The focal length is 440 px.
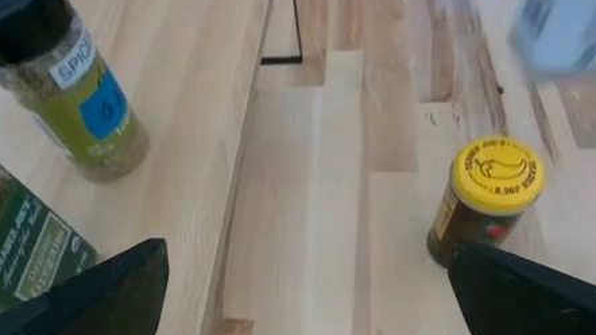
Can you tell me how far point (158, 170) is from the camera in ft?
0.777

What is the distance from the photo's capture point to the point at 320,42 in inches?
20.57

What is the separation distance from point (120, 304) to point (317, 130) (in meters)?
0.376

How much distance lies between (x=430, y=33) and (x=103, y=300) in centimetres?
50.9

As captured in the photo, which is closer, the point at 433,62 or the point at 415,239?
the point at 415,239

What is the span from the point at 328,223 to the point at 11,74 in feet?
0.866

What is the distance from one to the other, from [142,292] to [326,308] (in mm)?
267

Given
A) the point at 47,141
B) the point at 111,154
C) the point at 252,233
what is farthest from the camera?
the point at 252,233

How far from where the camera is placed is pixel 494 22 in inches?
20.23

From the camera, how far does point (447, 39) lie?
503 mm

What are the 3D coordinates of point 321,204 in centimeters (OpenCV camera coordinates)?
(2.0, 3.3, 38.8)

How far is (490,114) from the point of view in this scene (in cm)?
43.4

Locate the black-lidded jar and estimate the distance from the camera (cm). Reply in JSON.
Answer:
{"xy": [47, 69], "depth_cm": 17.7}

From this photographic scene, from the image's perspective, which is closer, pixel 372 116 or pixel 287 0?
pixel 372 116

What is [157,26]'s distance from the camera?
315 millimetres

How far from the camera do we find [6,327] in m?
0.057

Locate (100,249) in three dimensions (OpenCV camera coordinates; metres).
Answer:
(-0.100, 0.041, 0.211)

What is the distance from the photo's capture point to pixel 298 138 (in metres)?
0.438
